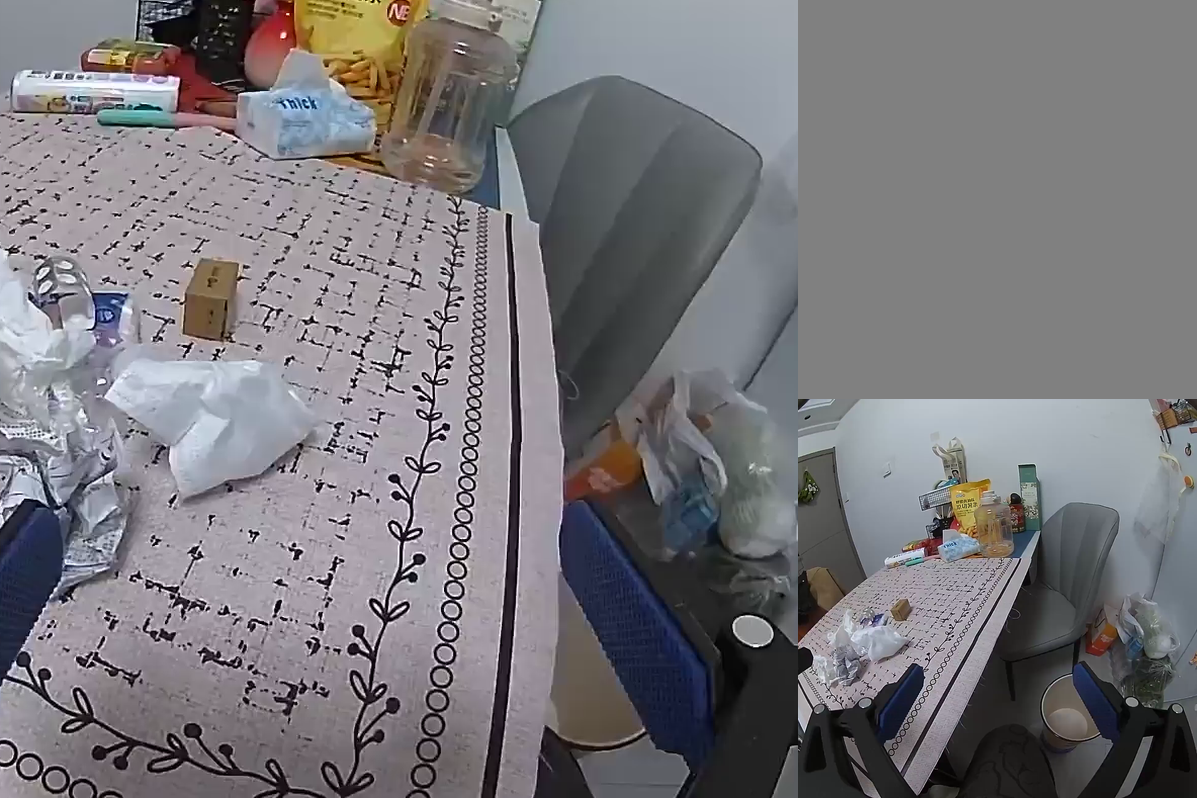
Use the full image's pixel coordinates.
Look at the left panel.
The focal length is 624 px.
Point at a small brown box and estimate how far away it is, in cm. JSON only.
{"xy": [210, 299], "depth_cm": 36.8}
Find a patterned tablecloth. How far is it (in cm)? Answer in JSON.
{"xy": [270, 593], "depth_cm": 25.4}
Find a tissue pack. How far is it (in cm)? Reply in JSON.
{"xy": [305, 117], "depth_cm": 63.2}
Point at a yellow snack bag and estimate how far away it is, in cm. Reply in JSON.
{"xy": [366, 6], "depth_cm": 73.1}
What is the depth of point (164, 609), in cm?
23.8
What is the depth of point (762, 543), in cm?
79.4
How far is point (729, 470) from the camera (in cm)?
88.5
